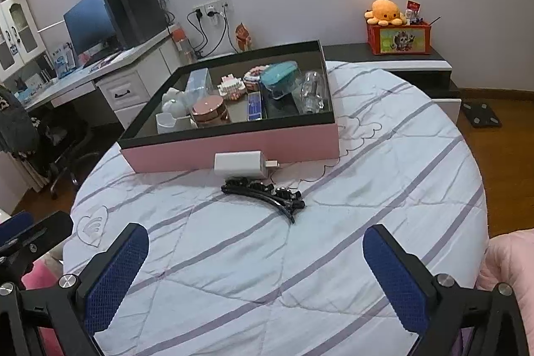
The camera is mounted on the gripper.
**Question:** Quick one: tapping the white charger to move it nearer the orange plush octopus. left or right side, as seen in the image?
**Answer:** left

**Question:** In this photo, which edge of the monitor faces toward the orange plush octopus: right or left?
**Answer:** right

**Question:** Suppose the image were accidentally flipped left-to-right. On which side of centre would the monitor then be, left or right?
**Answer:** right

**Question:** Towing the white charger and the orange plush octopus away from the lens together, is the white charger the trailing one?
**Answer:** yes

